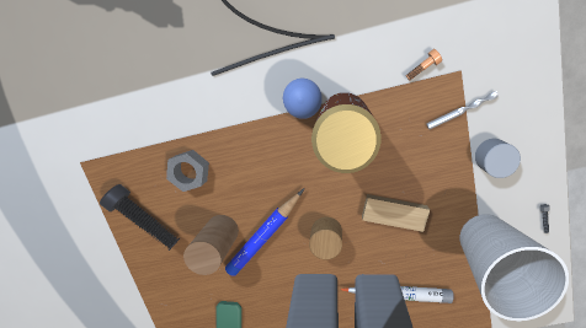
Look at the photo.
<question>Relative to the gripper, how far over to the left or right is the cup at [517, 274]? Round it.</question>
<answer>Right: 20 centimetres</answer>
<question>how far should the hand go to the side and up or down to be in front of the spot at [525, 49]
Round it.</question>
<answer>Right: 19 centimetres and up: 7 centimetres</answer>
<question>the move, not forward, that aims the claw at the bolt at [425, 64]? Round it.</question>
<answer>Right: 9 centimetres and up: 5 centimetres</answer>
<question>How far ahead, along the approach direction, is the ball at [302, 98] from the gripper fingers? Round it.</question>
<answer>31 centimetres</answer>
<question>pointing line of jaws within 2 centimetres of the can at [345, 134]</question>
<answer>Yes</answer>
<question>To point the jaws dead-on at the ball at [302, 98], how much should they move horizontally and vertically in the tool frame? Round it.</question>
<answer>Left: 3 centimetres and up: 2 centimetres</answer>
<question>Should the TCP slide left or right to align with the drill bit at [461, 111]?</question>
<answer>Right</answer>
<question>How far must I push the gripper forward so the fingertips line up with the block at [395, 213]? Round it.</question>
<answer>34 centimetres</answer>
